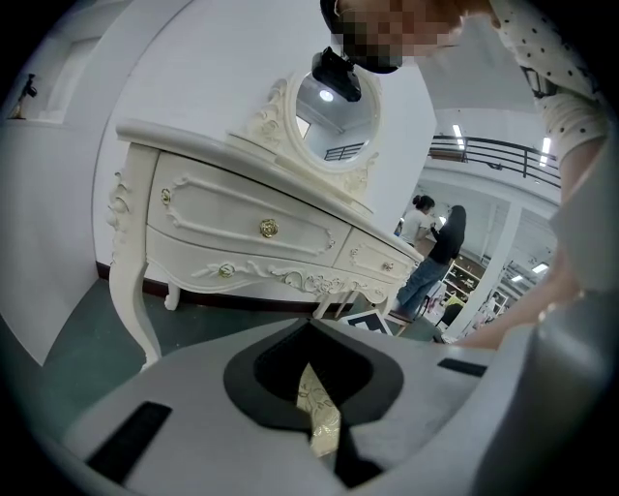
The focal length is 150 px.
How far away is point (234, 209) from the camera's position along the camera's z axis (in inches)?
7.91

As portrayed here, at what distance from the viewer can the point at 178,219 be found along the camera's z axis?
16.7 centimetres

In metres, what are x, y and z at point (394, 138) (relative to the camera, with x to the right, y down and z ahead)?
(0.534, -0.674, 0.701)

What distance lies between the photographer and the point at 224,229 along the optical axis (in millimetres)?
206

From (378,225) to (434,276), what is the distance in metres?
1.551

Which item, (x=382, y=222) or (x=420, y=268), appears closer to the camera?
(x=382, y=222)

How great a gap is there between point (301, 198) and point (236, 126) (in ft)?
1.641

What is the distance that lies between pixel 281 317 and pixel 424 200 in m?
1.985

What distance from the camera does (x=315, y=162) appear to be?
594 mm

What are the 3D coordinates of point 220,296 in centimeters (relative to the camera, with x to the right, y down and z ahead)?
(-49.1, 27.9, 73.0)

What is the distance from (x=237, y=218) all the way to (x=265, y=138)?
46.4 cm

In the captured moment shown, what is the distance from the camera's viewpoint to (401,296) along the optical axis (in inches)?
57.24

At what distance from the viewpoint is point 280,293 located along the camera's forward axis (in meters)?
0.904

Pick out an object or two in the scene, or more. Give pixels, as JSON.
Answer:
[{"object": "oval mirror", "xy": [333, 101]}]

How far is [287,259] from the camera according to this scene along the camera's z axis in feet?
0.997

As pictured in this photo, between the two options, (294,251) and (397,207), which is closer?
(294,251)

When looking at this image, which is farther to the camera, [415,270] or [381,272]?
[415,270]

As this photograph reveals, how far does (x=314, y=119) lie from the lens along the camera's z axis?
10.374 ft
